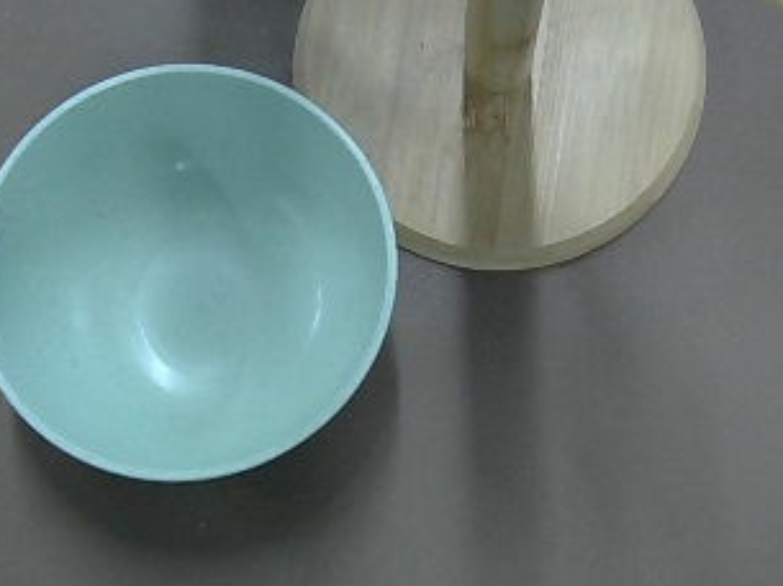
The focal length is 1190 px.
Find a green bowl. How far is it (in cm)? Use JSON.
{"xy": [186, 266], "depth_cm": 42.7}
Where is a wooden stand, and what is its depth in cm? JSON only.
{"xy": [499, 34], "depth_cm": 38.3}
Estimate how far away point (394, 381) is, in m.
0.428
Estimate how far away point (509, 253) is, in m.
0.429
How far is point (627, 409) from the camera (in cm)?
42.6
